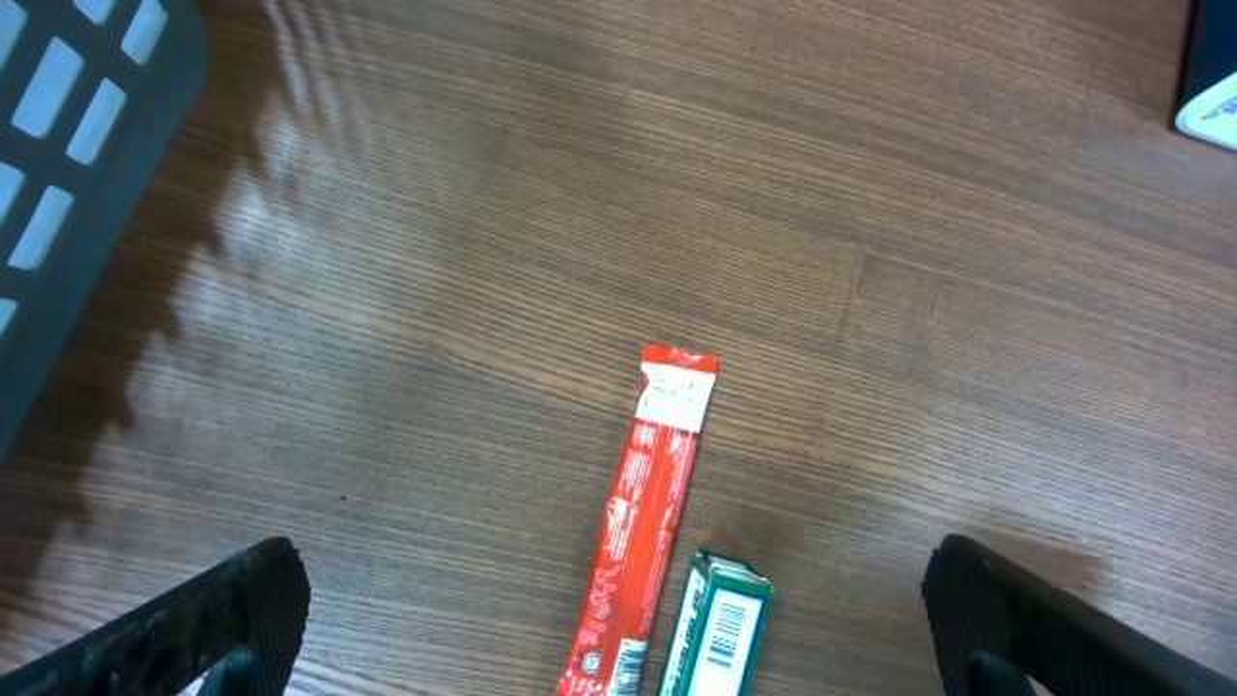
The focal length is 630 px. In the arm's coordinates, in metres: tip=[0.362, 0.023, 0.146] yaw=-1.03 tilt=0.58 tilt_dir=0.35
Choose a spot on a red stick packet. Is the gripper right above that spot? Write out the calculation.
Red stick packet: at (652, 507)
Spot straight below the gripper: (568, 475)
Error right in the picture ≈ 0.032 m
Error up in the picture ≈ -0.011 m
Picture right, in the arm's axes = (cos(yaw), sin(yaw)) = (cos(-1.03), sin(-1.03)) = (0.515, -0.857)
Picture up, in the arm's axes = (-sin(yaw), cos(yaw)) = (0.857, 0.515)
Move = error right × picture right + error up × picture up = 0.032 × (0.515, -0.857) + (-0.011) × (0.857, 0.515) = (0.007, -0.033) m
Target = tip + move = (0.362, 0.023) + (0.007, -0.033) = (0.369, -0.010) m
Length of the move = √(0.007² + (-0.033)²) = 0.034 m
Lined up (within 0.02 m)? 0.034 ≥ 0.02, so no
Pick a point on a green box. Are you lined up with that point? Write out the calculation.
Green box: at (718, 629)
Spot straight below the gripper: (568, 475)
Error right in the picture ≈ 0.052 m
Error up in the picture ≈ -0.051 m
Picture right, in the arm's axes = (cos(yaw), sin(yaw)) = (cos(-1.03), sin(-1.03)) = (0.515, -0.857)
Picture up, in the arm's axes = (-sin(yaw), cos(yaw)) = (0.857, 0.515)
Move = error right × picture right + error up × picture up = 0.052 × (0.515, -0.857) + (-0.051) × (0.857, 0.515) = (-0.017, -0.071) m
Target = tip + move = (0.362, 0.023) + (-0.017, -0.071) = (0.345, -0.048) m
Length of the move = √((-0.017)² + (-0.071)²) = 0.073 m
Lined up (within 0.02 m)? 0.073 ≥ 0.02, so no
